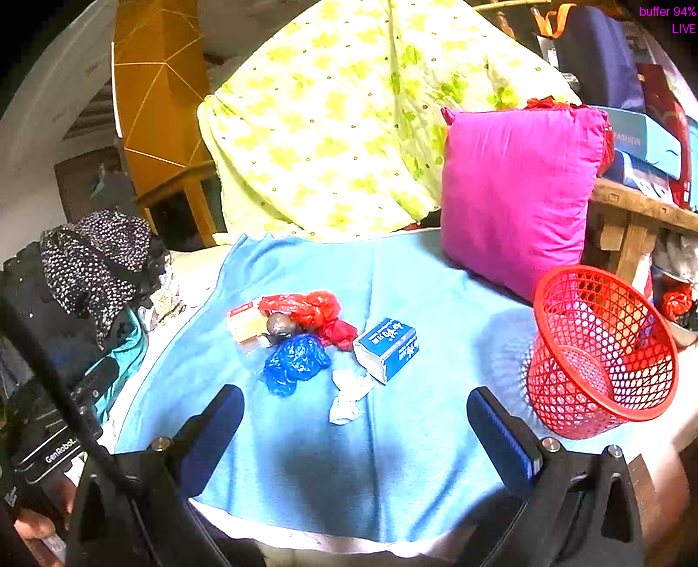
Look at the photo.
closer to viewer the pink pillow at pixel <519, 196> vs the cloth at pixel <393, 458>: The cloth
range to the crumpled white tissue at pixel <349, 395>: 33 centimetres
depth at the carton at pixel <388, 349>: 35 centimetres
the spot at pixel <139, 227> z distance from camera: 82 centimetres
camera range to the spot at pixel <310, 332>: 45 centimetres
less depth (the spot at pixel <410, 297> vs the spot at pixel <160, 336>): The spot at pixel <410, 297>
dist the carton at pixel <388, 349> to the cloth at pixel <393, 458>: 14 centimetres
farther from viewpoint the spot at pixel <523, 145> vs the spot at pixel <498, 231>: The spot at pixel <498, 231>
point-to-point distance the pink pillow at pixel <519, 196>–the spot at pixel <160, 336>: 93 centimetres
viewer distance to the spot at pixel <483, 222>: 44 centimetres
